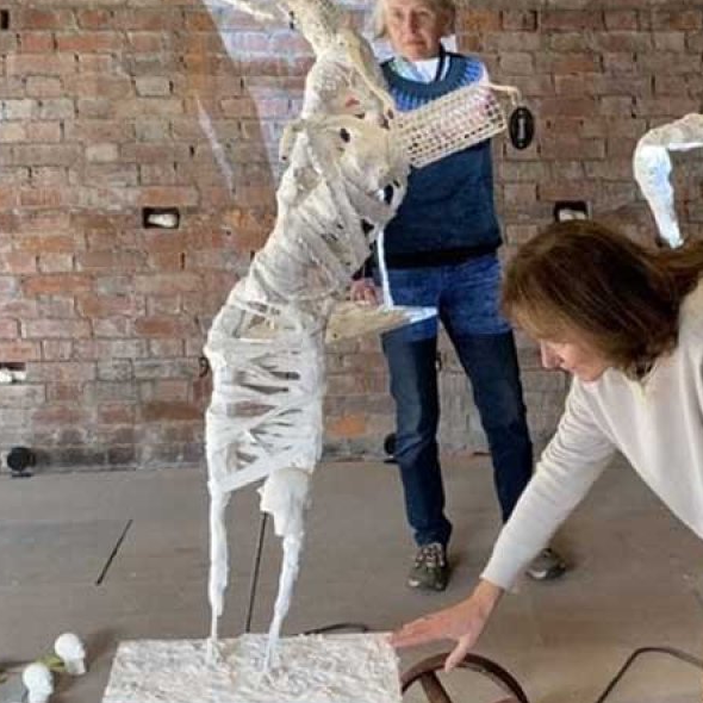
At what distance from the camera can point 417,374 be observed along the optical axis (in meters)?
2.65

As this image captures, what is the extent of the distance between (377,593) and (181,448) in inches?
52.1

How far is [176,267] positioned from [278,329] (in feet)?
6.18

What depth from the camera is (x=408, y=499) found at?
278 centimetres

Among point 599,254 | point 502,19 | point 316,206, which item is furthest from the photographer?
point 502,19

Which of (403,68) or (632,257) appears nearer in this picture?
(632,257)

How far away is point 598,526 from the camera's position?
3.13 meters

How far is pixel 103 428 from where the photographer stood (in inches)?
152

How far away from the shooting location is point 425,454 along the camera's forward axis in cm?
270

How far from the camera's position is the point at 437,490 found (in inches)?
109

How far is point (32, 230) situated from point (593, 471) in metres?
2.66

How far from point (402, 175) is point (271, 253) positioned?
27 cm

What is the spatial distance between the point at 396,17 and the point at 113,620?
5.11 ft

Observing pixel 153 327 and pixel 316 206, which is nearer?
pixel 316 206

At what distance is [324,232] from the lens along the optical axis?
6.31ft

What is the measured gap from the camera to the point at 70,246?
12.3 ft

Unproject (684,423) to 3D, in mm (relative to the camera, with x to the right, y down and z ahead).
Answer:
(408, 88, 1334)

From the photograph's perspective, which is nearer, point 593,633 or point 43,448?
point 593,633

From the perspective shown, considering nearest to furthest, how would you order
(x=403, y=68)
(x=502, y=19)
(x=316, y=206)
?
(x=316, y=206), (x=403, y=68), (x=502, y=19)

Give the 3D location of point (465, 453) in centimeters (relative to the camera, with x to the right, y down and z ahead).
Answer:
(40, 36, 388)

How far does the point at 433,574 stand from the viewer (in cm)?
275

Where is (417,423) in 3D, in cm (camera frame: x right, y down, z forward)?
(16, 18, 267)

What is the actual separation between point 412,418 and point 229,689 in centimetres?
88
